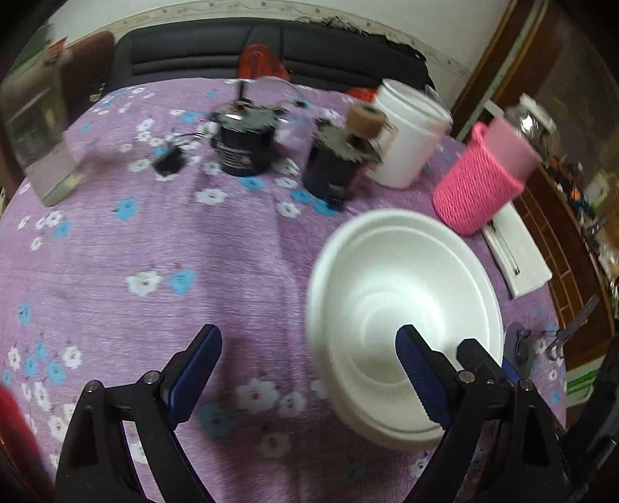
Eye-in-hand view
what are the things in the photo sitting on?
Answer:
they're on a table covered with a purple cloth that has white and blue flowers.
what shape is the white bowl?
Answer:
it's round, with a wide open top.
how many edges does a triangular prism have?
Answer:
nine edges
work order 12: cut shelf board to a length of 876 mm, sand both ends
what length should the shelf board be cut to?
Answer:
the shelf board should be cut to 876 mm.
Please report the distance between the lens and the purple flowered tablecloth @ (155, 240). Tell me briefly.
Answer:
About 157 mm from the camera.
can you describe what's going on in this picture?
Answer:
a two-fingered black gripper is reaching over a table that holds a big white bowl. behind the bowl are two dark cylindrical items, a white container and a bottle in a pink knitted-looking sleeve. there's a black padded seat at the back and more clutter off to the right.
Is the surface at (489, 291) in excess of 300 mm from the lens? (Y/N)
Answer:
N
